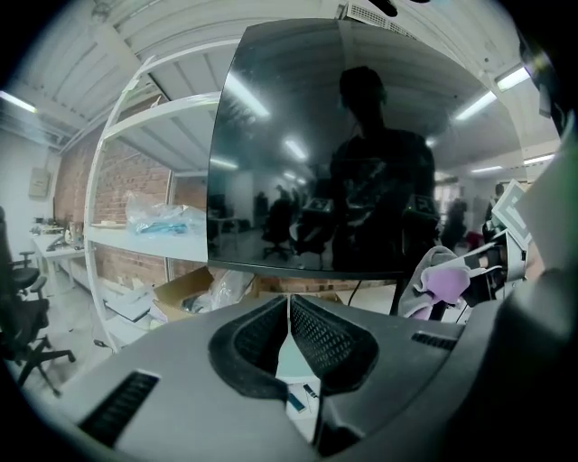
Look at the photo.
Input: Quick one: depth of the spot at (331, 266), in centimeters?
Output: 20.8 cm
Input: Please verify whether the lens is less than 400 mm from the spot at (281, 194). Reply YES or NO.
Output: YES
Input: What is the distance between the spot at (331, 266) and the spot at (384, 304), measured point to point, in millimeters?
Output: 933 mm
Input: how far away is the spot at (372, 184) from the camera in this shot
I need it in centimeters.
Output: 18.9 cm
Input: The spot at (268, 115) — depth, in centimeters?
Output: 19.8 cm
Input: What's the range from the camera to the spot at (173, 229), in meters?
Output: 0.306 m
